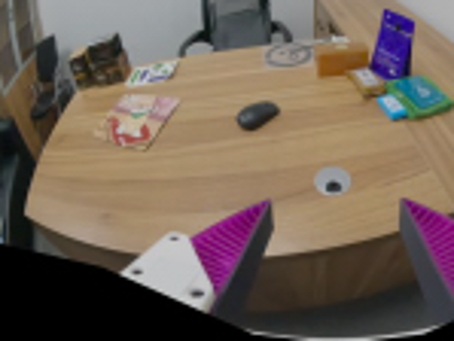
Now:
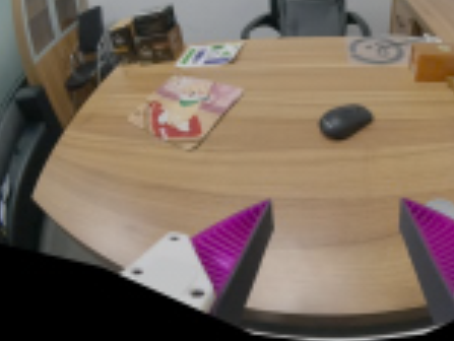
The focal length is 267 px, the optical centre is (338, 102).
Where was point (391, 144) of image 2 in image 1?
[294, 129]
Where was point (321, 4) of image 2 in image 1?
[247, 17]
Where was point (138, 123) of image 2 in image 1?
[101, 136]
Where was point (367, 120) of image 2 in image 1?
[274, 112]
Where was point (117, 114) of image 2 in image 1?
[84, 131]
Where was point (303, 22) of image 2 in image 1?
[232, 35]
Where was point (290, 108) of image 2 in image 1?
[216, 109]
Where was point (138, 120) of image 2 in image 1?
[101, 133]
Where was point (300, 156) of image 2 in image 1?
[223, 145]
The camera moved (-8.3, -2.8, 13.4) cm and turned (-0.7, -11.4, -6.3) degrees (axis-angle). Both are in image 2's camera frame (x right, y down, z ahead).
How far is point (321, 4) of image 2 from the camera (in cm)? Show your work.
Match in image 1: (247, 17)
Lens distortion: too large to triangulate
Depth ~ 130.0 cm
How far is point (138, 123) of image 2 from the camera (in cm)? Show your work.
Match in image 1: (101, 136)
Lens distortion: too large to triangulate
Depth ~ 48.5 cm
